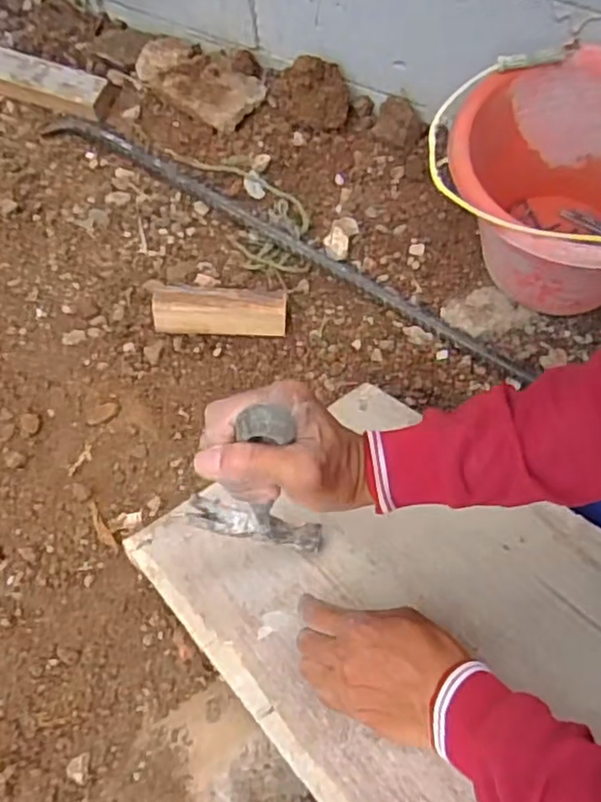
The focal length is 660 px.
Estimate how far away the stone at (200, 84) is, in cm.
97.2
